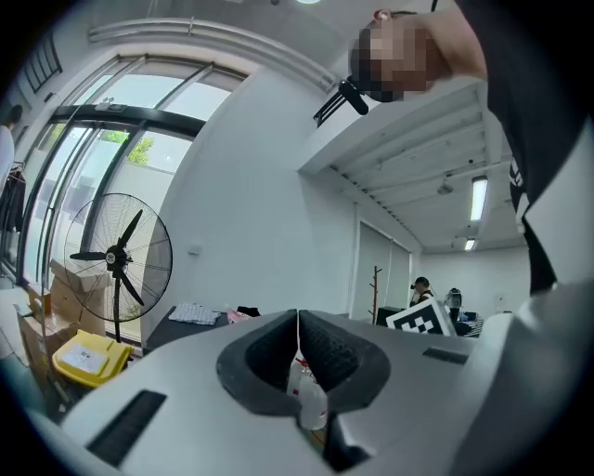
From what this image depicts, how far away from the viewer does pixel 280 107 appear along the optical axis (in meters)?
1.772

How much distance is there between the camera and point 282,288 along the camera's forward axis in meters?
1.530

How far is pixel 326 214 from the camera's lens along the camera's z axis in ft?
6.562

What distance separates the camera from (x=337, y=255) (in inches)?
80.42

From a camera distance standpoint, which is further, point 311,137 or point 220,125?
point 311,137

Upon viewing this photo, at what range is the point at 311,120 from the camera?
6.843 ft

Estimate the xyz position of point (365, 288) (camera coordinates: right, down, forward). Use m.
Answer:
(1.355, 1.019, 2.554)

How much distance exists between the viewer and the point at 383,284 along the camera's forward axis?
3.070 m

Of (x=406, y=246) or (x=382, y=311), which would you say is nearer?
(x=382, y=311)

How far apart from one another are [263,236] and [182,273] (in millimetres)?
864

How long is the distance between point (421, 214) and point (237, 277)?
12.890 feet

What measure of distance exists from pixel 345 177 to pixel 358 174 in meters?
0.224

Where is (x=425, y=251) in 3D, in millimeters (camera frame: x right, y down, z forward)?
(5398, 579, 4684)

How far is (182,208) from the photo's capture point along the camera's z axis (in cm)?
107.6

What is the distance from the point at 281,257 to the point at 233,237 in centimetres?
56.5

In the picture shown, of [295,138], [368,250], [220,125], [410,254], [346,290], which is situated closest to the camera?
[220,125]

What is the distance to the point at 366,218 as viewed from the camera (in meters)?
2.586

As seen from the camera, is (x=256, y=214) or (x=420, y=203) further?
(x=420, y=203)

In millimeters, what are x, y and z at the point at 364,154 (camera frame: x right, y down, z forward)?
(920, -1143, 1658)

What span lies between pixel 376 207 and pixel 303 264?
213.5 cm

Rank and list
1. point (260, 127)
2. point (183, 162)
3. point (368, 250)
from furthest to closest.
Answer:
point (368, 250)
point (260, 127)
point (183, 162)

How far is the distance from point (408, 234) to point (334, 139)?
424.3 cm

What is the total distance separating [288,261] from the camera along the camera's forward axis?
5.256 feet
